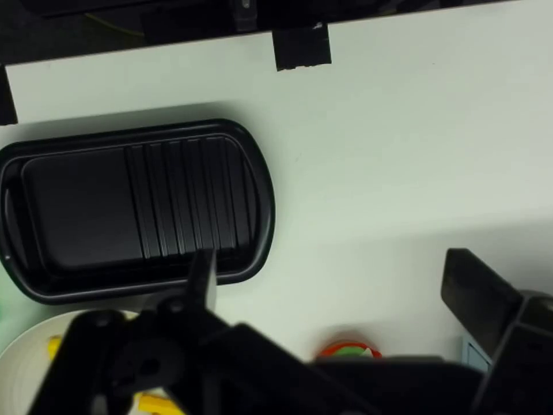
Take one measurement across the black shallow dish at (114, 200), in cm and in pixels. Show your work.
Actual span ~ 15.1 cm
Edge pixels: (121, 131), (140, 293)
Apparent span = sqrt((140 - 121)**2 + (293 - 131)**2) = 163 px
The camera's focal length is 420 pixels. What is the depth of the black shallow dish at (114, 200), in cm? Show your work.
Depth = focal length * actual span / apparent span = 420 * 15.1 / 163 = 38.9 cm
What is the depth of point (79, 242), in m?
0.42
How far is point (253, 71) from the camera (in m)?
0.38
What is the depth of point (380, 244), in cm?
42.6
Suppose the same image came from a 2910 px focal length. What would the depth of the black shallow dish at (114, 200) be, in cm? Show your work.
Depth = focal length * actual span / apparent span = 2910 * 15.1 / 163 = 269.6 cm
